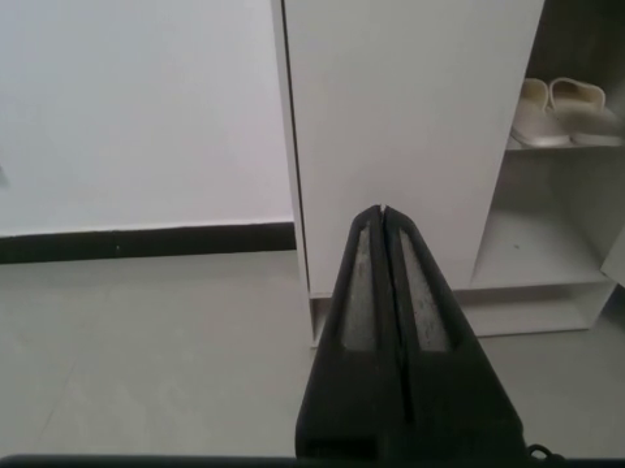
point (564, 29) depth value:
64.6 cm.
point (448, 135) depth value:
46.1 cm.
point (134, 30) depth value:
65.7 cm.
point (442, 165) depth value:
48.6 cm.
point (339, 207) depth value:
52.1 cm.
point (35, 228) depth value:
88.3 cm.
